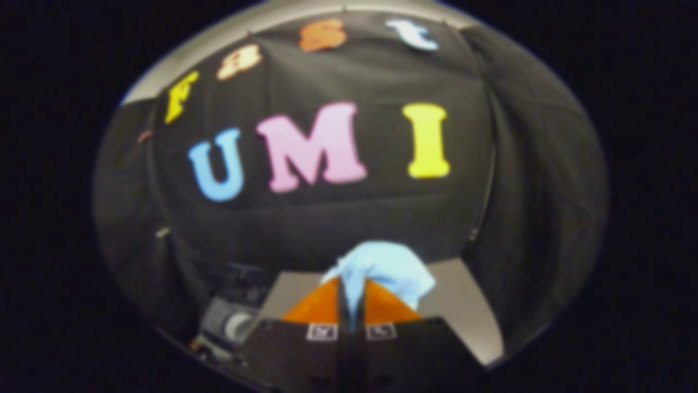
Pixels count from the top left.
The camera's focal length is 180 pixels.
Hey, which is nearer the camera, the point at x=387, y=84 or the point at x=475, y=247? point at x=387, y=84
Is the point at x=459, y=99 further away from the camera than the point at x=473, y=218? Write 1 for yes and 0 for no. 0
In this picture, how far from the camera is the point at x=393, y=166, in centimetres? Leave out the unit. 58.2
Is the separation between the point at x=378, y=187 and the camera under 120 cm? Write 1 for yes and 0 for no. 1
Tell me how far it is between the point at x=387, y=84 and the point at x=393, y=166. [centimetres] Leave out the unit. 33.7
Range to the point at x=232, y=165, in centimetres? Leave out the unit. 56.2
